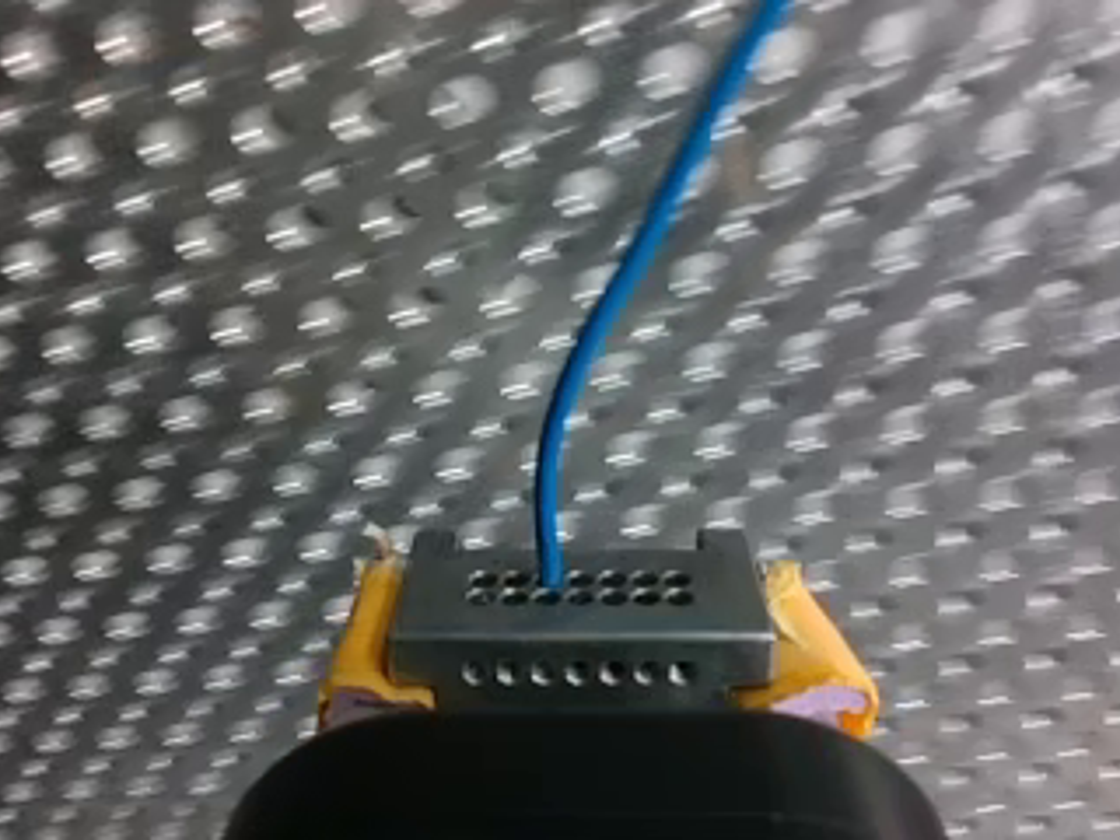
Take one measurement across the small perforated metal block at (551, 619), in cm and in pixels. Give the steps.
Actual size: about 4.0 cm
Opposite edges: (397, 619), (768, 619)
Apparent size = 768 - 397 = 371 px
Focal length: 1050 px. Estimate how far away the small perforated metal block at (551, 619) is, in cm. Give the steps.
Distance = focal length * actual size / apparent size = 1050 * 4.0 / 371 = 11.3 cm
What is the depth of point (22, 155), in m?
0.21
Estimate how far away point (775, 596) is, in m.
0.13
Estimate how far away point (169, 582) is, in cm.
26.9
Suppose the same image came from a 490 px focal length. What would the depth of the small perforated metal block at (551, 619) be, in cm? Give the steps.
Distance = focal length * actual size / apparent size = 490 * 4.0 / 371 = 5.3 cm
